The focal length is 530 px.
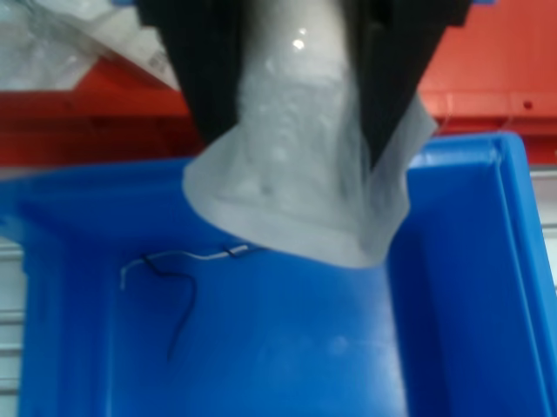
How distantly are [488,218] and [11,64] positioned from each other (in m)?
0.318

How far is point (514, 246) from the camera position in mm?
215

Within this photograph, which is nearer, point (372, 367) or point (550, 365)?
point (550, 365)

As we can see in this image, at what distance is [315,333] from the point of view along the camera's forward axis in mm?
314

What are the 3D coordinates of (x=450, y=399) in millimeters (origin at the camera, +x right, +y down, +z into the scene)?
(97, 111, 302)

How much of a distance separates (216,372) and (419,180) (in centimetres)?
16.4

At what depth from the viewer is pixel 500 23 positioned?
37.7 cm

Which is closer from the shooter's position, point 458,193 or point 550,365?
point 550,365

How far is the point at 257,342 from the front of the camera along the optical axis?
1.029 feet

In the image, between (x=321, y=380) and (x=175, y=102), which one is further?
(x=321, y=380)

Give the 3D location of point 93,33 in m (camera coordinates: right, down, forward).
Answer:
(-0.123, -0.112, 0.354)

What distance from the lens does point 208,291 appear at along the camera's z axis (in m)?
0.323

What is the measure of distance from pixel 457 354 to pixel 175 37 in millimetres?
250

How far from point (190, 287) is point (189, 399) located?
0.209ft

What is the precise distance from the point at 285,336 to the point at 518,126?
0.577 ft

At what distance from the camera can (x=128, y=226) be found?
27.1 centimetres

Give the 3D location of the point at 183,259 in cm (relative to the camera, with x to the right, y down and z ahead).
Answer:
(-5.9, 3.5, 32.9)

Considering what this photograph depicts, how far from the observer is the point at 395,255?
0.327 meters

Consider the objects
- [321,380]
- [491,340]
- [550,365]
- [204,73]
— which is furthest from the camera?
[321,380]

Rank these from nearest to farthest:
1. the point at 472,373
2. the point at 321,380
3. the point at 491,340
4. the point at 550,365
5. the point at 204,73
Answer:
the point at 204,73 → the point at 550,365 → the point at 491,340 → the point at 472,373 → the point at 321,380

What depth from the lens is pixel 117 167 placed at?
220 mm

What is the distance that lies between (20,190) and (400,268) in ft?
0.701

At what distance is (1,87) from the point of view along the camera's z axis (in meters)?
0.358
